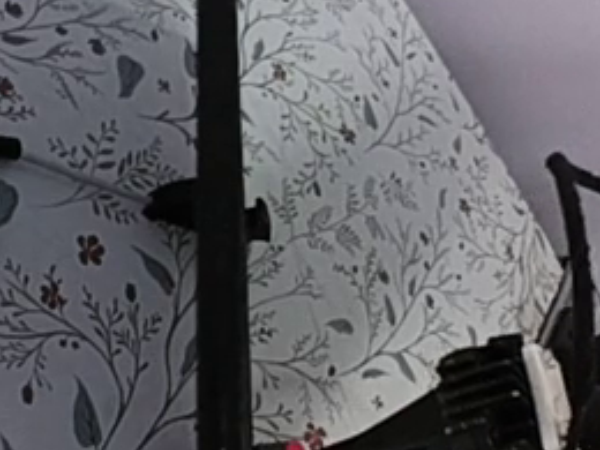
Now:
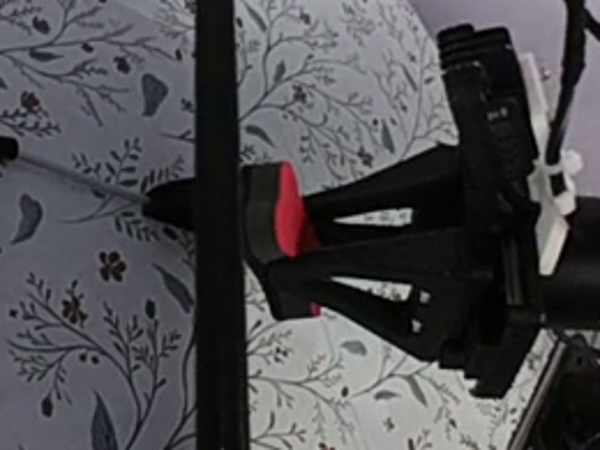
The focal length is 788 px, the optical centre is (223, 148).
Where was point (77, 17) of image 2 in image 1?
[50, 0]
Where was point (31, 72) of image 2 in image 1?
[4, 57]
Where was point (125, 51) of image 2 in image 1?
[100, 33]
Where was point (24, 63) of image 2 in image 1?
out of view
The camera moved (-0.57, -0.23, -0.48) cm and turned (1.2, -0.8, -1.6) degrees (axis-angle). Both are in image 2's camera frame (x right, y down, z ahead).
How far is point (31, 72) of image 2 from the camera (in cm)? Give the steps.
Same point in image 1: (4, 57)
Lens distortion: too large to triangulate
Estimated depth ≈ 40.5 cm
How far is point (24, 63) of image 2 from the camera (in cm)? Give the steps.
Same point in image 1: out of view, so can't triangulate
Estimated depth ≈ 40.3 cm
